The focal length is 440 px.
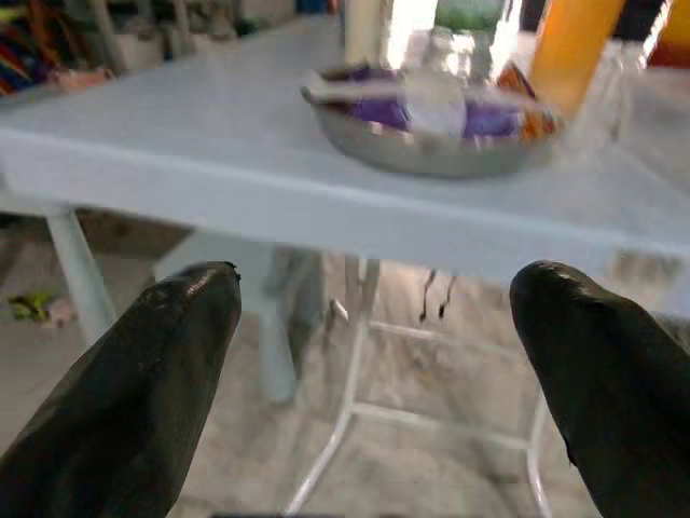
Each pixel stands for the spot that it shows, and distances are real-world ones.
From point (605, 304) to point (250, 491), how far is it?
34.84 inches

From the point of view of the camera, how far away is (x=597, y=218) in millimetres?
244

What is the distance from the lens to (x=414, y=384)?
1.02 m

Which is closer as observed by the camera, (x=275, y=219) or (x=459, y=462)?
(x=275, y=219)

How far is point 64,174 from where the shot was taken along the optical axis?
269 millimetres

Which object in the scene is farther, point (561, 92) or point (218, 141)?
point (561, 92)

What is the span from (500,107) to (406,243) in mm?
121

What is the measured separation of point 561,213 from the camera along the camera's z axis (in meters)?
0.24

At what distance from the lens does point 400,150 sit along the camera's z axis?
0.24 metres

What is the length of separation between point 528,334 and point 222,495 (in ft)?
2.85

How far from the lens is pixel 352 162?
11.03 inches

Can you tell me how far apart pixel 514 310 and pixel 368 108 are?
20.9cm

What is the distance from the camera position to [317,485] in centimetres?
83.3

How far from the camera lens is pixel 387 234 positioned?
0.806 ft

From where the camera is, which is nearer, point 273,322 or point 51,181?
point 51,181

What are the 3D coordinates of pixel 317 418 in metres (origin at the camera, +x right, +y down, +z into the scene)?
(-0.070, 0.341, 0.939)

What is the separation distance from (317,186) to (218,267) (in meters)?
0.17

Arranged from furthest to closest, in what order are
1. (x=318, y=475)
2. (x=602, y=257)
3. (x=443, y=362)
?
(x=443, y=362), (x=318, y=475), (x=602, y=257)

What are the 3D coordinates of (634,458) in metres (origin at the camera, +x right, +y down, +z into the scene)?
(0.041, 0.029, 0.063)

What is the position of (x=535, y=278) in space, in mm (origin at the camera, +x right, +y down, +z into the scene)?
(39, 4, 94)

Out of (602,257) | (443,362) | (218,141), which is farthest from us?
(443,362)

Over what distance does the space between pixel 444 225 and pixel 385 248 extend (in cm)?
3.5

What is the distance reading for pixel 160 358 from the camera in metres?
0.06
